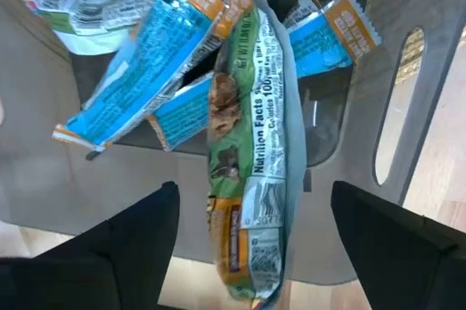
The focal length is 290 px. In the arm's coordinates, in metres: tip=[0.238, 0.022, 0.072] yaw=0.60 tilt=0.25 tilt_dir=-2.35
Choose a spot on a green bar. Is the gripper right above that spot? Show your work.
Green bar: at (250, 159)
Where the gripper would land: (262, 196)
Offset right in the image ≈ -0.005 m
Offset up in the image ≈ 0.014 m
Image right, in the arm's axes = (cos(yaw), sin(yaw)) = (cos(0.60), sin(0.60)) = (0.825, 0.565)
Image up, in the arm's axes = (-sin(yaw), cos(yaw)) = (-0.565, 0.825)
Move = offset right * image right + offset up * image up = -0.005 * (0.825, 0.565) + 0.014 * (-0.565, 0.825) = (-0.012, 0.009) m
New position = tip + move = (0.238, 0.022) + (-0.012, 0.009) = (0.226, 0.031) m
Distance to move = sqrt((-0.012)^2 + 0.009^2) = 0.015 m
Lined up (within 0.02 m)? 0.015 < 0.02, so yes
